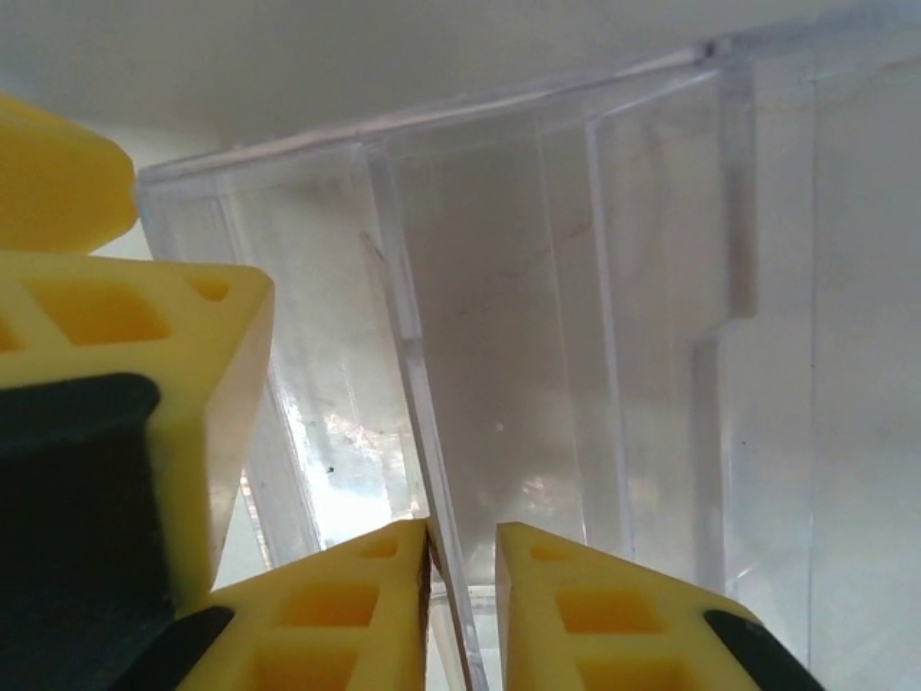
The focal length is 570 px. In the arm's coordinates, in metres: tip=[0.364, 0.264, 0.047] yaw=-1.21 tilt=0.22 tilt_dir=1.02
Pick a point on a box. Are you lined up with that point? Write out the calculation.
Box: pixel (602, 308)
Where the gripper would land: (484, 461)
Error right in the image ≈ 0.023 m
Error up in the image ≈ 0.035 m
Image right, in the arm's axes = (cos(yaw), sin(yaw)) = (cos(-1.21), sin(-1.21)) = (0.353, -0.936)
Image up, in the arm's axes = (-sin(yaw), cos(yaw)) = (0.936, 0.353)
Move = error right · image right + error up · image up = 0.023 · (0.353, -0.936) + 0.035 · (0.936, 0.353) = (0.041, -0.009) m
Goal = tip + move = (0.364, 0.264) + (0.041, -0.009) = (0.405, 0.255) m
Length of the move = √(0.041² + (-0.009)²) = 0.042 m
Lined up (within 0.02 m)? 0.042 ≥ 0.02, so no
